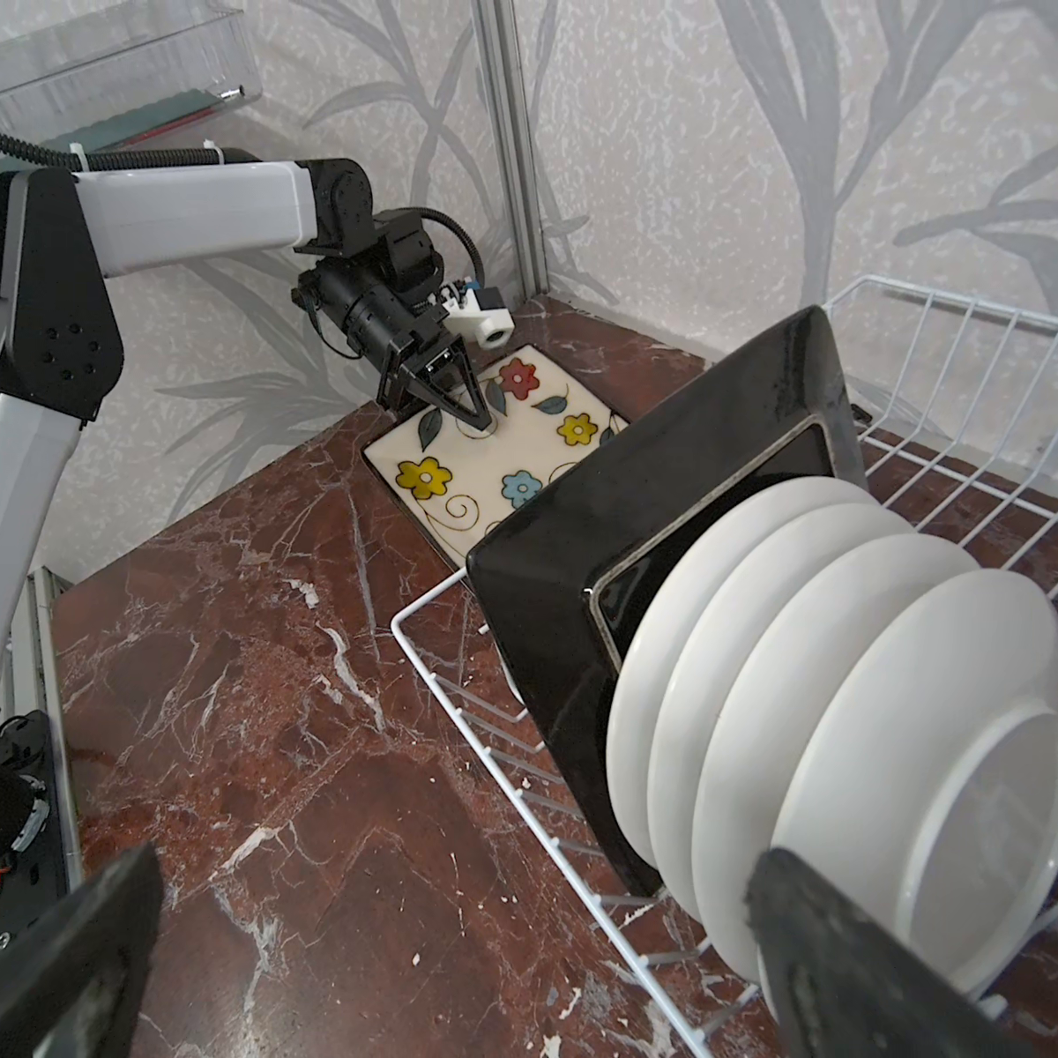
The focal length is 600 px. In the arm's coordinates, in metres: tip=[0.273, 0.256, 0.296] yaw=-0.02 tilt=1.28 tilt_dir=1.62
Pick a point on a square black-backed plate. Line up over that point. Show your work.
Square black-backed plate: pixel (570, 567)
Spot straight below the gripper: below the picture
Offset right in the picture ≈ 0.033 m
Offset up in the picture ≈ 0.131 m
Picture right, in the arm's axes = (cos(yaw), sin(yaw)) = (cos(-0.02), sin(-0.02)) = (1.000, -0.020)
Picture up, in the arm's axes = (-sin(yaw), cos(yaw)) = (0.020, 1.000)
Move = offset right * picture right + offset up * picture up = 0.033 * (1.000, -0.020) + 0.131 * (0.020, 1.000) = (0.036, 0.130) m
New position = tip + move = (0.273, 0.256) + (0.036, 0.130) = (0.309, 0.386) m
Length of the move = sqrt(0.036^2 + 0.130^2) = 0.135 m
Lined up before moving (within 0.02 m)? 0.135 >= 0.02, so no
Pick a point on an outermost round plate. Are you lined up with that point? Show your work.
Outermost round plate: pixel (794, 497)
Spot straight below the gripper: below the picture
Offset right in the picture ≈ 0.134 m
Offset up in the picture ≈ 0.162 m
Picture right, in the arm's axes = (cos(yaw), sin(yaw)) = (cos(-0.02), sin(-0.02)) = (1.000, -0.020)
Picture up, in the arm's axes = (-sin(yaw), cos(yaw)) = (0.020, 1.000)
Move = offset right * picture right + offset up * picture up = 0.134 * (1.000, -0.020) + 0.162 * (0.020, 1.000) = (0.137, 0.159) m
New position = tip + move = (0.273, 0.256) + (0.137, 0.159) = (0.410, 0.415) m
Length of the move = sqrt(0.137^2 + 0.159^2) = 0.210 m
Lined up (within 0.02 m)? 0.210 >= 0.02, so no
